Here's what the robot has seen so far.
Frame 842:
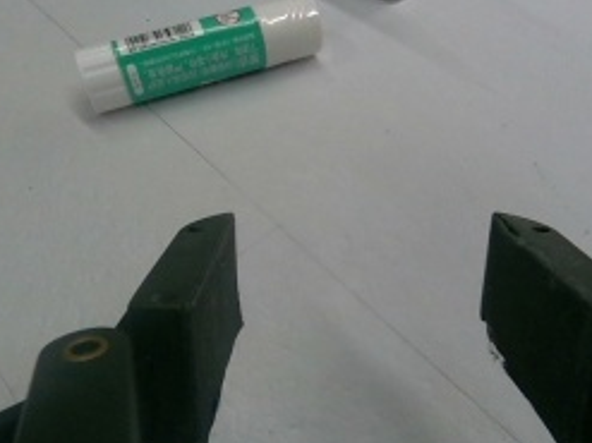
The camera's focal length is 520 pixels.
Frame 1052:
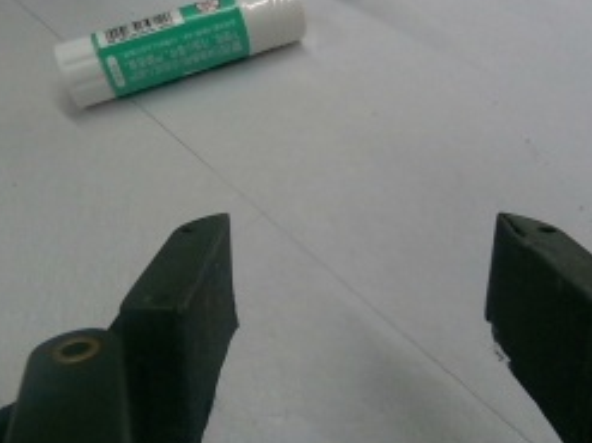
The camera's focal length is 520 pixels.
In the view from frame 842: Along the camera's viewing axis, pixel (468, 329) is 6.1 inches out.
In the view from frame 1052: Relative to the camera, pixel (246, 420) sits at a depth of 5.4 inches.
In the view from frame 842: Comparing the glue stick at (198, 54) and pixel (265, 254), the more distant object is the glue stick at (198, 54).
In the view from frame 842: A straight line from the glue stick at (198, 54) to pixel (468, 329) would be 5.6 inches long.
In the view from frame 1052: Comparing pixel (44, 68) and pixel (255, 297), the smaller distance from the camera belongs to pixel (255, 297).
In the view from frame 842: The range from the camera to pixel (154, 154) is 7.9 inches.
